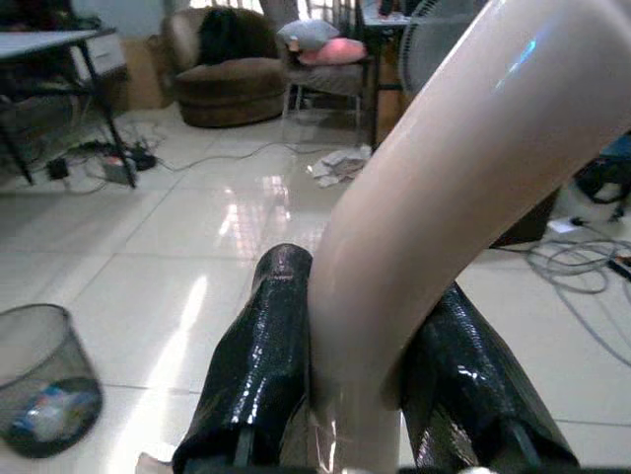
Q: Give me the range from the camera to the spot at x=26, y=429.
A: 77.1 centimetres.
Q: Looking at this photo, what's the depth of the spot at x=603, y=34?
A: 7.3 centimetres.
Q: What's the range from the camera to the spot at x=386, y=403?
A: 7.4 centimetres.
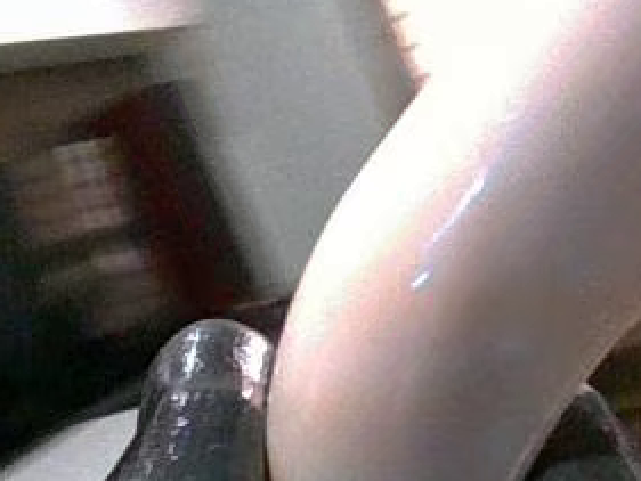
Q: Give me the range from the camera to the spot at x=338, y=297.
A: 6.8 centimetres.
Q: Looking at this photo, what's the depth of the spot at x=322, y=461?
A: 6.7 centimetres.
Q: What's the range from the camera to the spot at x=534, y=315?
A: 6.2 centimetres.
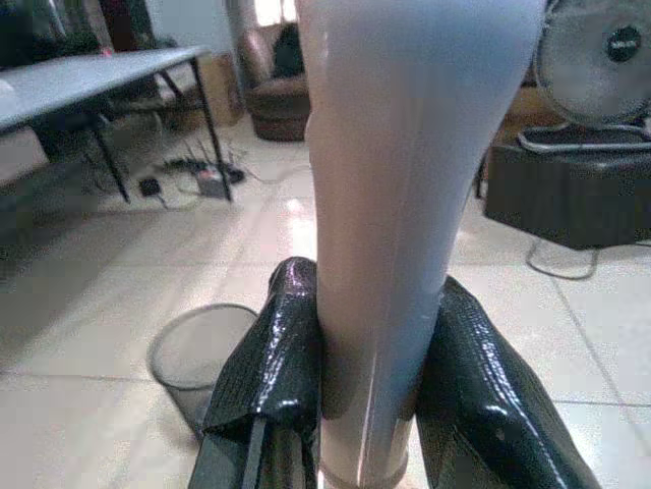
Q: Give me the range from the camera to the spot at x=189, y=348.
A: 86.1 centimetres.
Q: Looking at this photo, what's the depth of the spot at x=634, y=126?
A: 132.4 centimetres.
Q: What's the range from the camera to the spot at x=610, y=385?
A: 89.3 centimetres.
